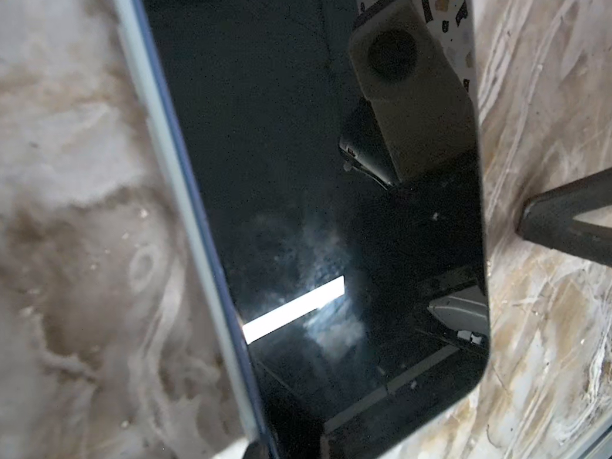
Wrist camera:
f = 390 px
### Which object, pixel (x=500, y=223) or pixel (x=362, y=220), has more distance to the camera? Tell me briefly.
In this photo, of pixel (x=500, y=223) and pixel (x=362, y=220), the more distant one is pixel (x=500, y=223).

### Which object, pixel (x=256, y=295) or pixel (x=27, y=81), has more distance to the camera? Tell me briefly.
In this photo, of pixel (x=256, y=295) and pixel (x=27, y=81), the more distant one is pixel (x=256, y=295).

### Which object, pixel (x=104, y=144) or pixel (x=583, y=235), has more distance to the camera? Tell me briefly.
In this photo, of pixel (x=104, y=144) and pixel (x=583, y=235), the more distant one is pixel (x=583, y=235).

